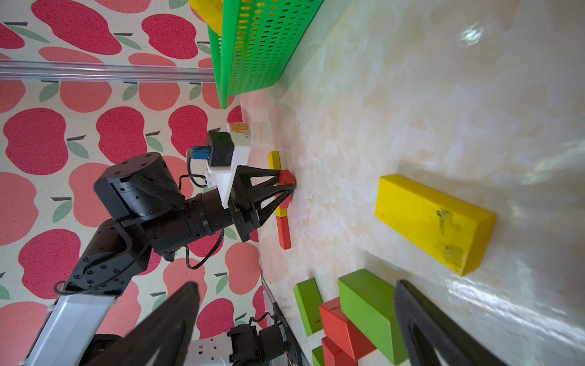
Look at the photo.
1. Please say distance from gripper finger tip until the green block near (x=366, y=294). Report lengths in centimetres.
9.4
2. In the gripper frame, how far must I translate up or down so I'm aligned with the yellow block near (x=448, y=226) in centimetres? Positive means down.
-1.9
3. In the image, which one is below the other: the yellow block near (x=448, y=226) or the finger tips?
the finger tips
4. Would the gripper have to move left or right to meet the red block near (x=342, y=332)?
right
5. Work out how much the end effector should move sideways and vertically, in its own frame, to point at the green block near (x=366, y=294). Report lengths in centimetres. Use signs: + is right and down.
5.6, 6.1
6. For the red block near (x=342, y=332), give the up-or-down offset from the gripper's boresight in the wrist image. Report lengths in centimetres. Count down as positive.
12.0
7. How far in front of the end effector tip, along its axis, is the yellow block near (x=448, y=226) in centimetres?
2.1
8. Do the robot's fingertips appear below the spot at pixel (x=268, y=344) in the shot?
no
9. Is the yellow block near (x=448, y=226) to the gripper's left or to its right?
right
